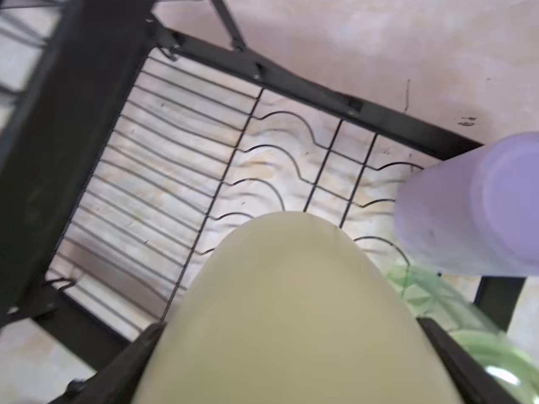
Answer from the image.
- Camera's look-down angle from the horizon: 77 deg
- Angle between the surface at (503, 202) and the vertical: 86 deg
